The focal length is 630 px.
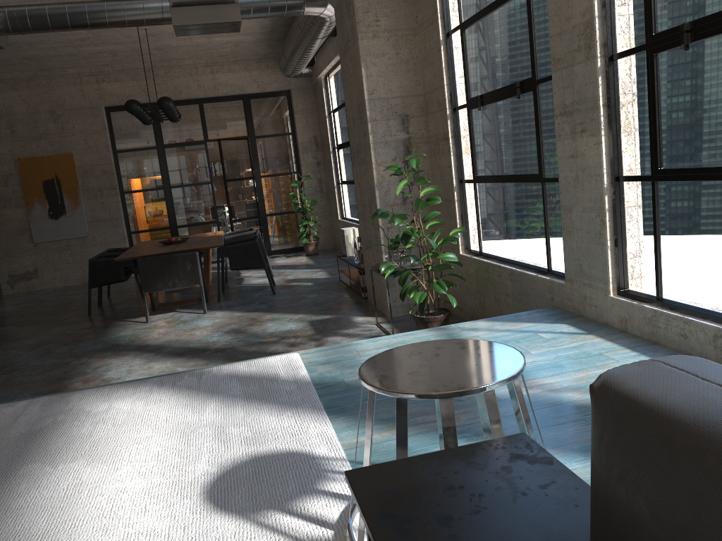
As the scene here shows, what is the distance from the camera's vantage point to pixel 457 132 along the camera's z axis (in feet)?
17.9

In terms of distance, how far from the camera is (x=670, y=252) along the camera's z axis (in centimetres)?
304

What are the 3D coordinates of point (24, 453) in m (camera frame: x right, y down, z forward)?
(-1.42, 0.77, 2.63)

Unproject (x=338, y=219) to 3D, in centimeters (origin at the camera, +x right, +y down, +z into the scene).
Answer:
(-41, -93, 1141)

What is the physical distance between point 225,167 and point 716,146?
9.80m

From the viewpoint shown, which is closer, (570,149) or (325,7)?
(570,149)

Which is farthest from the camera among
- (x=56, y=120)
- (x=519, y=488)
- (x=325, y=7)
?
(x=56, y=120)

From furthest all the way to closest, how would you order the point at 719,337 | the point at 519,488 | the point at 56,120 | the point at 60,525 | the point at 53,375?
the point at 56,120, the point at 53,375, the point at 719,337, the point at 60,525, the point at 519,488

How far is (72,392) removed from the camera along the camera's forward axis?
3424 mm

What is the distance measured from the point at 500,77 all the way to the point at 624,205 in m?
1.61

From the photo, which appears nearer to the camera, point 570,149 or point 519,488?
point 519,488

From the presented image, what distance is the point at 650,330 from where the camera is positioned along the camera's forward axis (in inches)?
124

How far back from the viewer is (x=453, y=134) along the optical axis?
5467 millimetres

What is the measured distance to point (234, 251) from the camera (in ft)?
26.2

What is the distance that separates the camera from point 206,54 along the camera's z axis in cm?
1114

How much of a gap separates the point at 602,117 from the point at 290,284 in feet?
19.7

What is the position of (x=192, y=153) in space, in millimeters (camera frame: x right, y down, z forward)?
(-3192, -2205, 11818)

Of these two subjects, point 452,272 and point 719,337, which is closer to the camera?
point 719,337

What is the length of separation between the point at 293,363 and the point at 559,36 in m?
2.38

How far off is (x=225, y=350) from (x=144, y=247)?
11.7 ft

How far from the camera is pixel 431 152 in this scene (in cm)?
596

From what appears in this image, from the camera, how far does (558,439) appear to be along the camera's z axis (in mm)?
2215

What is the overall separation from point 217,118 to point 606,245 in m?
9.74
